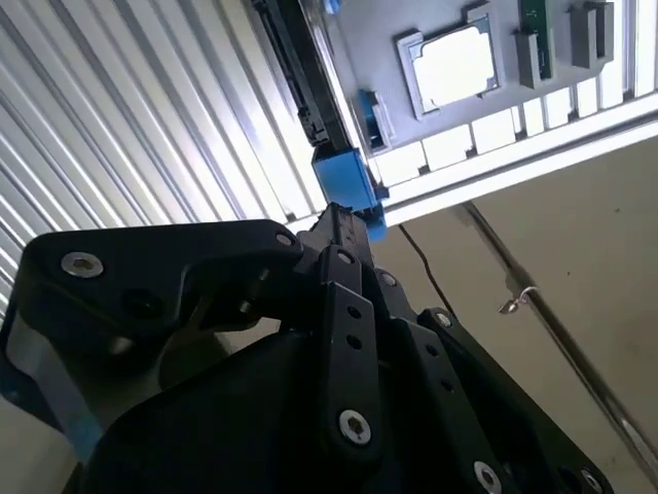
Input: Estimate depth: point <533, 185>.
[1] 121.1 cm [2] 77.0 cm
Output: 1
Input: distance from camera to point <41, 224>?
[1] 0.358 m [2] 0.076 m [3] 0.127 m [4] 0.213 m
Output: 1
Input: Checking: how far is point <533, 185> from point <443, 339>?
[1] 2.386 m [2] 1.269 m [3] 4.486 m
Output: 2
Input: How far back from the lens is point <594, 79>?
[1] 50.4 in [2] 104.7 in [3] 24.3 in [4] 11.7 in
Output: 4
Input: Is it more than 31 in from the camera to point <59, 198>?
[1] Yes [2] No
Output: 2
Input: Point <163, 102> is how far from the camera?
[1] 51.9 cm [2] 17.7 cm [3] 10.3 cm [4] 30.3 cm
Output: 4
